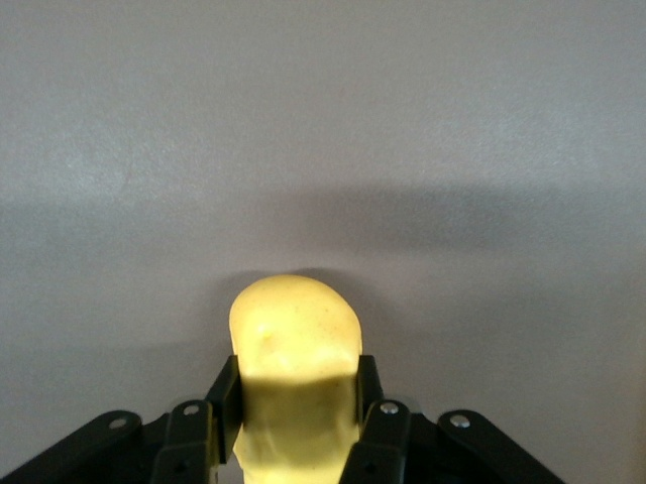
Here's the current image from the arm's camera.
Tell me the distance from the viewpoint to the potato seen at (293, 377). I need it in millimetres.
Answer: That's 135 mm.
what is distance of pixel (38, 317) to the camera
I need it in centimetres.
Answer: Its depth is about 17.2 cm.
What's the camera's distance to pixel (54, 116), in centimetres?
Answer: 16.4 cm.
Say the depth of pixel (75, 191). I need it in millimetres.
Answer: I'd estimate 168 mm.
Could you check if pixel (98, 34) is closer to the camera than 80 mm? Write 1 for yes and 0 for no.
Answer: 0
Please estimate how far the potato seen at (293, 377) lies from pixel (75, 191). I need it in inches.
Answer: Straight line: 4.9 in.
